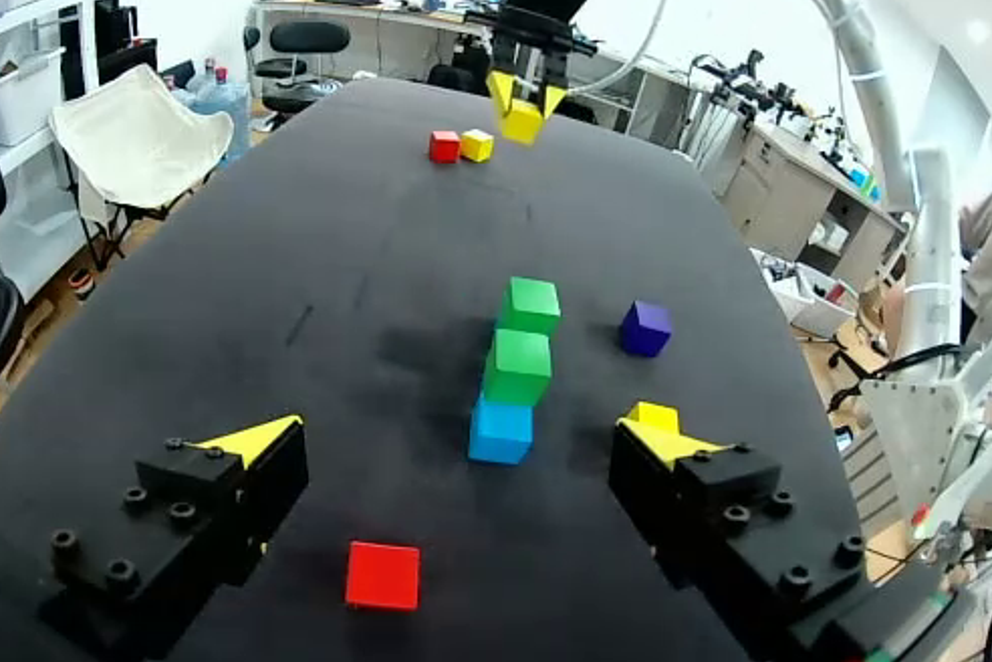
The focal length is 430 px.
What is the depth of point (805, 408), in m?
0.294
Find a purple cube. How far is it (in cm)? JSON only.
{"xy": [646, 329], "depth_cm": 30.6}
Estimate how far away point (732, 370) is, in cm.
32.3
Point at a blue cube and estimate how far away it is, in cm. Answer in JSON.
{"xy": [503, 426], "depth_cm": 22.0}
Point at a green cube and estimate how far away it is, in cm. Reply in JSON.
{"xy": [515, 380], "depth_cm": 21.8}
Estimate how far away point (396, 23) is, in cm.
253.3
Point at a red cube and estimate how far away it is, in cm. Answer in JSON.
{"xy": [382, 572], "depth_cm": 14.9}
